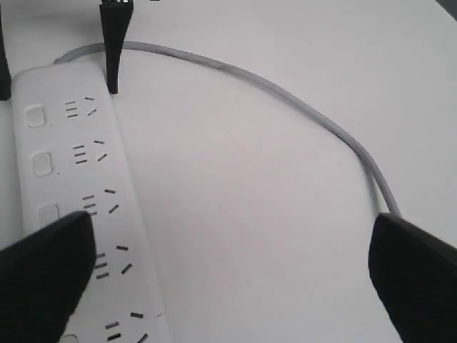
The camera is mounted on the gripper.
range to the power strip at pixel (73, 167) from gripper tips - 168 mm
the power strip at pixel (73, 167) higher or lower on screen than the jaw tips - higher
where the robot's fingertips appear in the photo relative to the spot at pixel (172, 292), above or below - above
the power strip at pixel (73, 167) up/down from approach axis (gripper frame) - down by 20 mm
